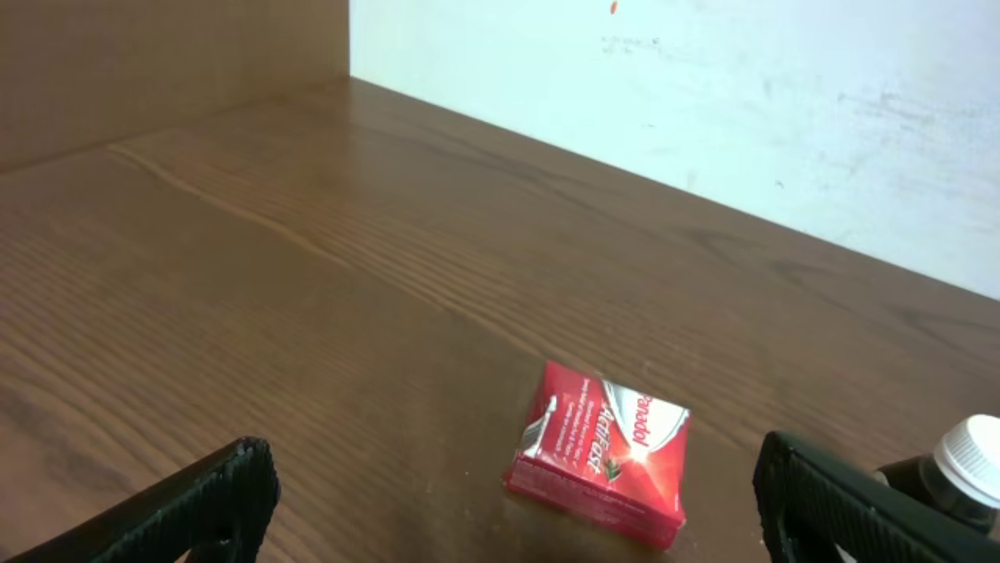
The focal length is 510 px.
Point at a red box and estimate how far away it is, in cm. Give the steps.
Location: (602, 451)
Edges: (525, 425), (682, 482)
Size in the image = √((682 - 525)² + (482 - 425)²) = 167 px
Real size ≈ 8.1 cm
Distance from the camera = focal length · real size / size in the image = 510 · 8.1 / 167 = 24.7 cm
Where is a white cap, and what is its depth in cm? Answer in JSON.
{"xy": [955, 473], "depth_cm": 19.2}
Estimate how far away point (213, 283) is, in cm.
35.0
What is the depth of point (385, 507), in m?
0.246
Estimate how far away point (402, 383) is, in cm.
30.7
